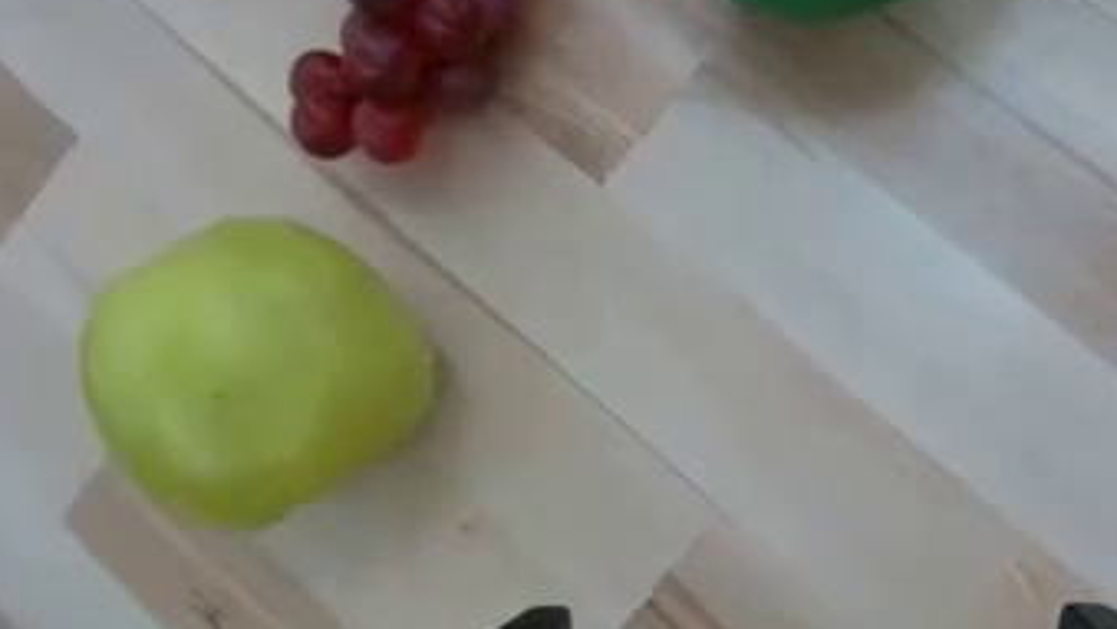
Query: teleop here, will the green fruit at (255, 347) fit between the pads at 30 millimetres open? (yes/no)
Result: No
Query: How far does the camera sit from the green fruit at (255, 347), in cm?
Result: 23.7
